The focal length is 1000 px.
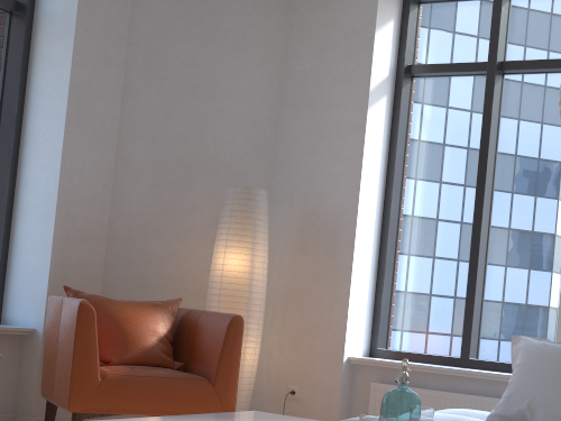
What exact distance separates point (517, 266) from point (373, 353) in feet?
3.51

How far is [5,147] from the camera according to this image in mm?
6038

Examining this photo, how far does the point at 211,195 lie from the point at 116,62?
3.26 feet

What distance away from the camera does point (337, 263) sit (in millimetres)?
6129

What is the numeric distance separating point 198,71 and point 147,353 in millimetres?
2039

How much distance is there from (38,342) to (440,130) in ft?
9.19

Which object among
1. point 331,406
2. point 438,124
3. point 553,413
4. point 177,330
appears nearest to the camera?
point 553,413

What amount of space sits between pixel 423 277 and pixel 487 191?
2.27 feet

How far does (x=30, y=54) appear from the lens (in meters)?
6.11

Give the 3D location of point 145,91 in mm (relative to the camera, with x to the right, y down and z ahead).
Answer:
(-835, -732, 6329)

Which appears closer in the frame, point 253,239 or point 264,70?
point 253,239

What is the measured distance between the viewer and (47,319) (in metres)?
5.36

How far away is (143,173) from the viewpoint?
6283mm

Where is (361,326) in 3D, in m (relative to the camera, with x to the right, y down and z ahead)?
(0.51, 0.73, 6.20)

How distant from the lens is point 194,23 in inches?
253

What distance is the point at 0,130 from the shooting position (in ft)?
19.9

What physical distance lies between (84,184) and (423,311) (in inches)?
87.9

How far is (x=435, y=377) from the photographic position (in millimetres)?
5836

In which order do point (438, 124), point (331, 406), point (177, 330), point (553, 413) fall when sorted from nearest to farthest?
point (553, 413) < point (177, 330) < point (331, 406) < point (438, 124)

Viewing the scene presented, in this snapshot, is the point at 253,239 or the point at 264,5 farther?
the point at 264,5

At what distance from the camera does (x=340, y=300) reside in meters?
6.08

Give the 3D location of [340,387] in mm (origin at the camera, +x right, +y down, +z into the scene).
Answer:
(365, 1079, 5991)
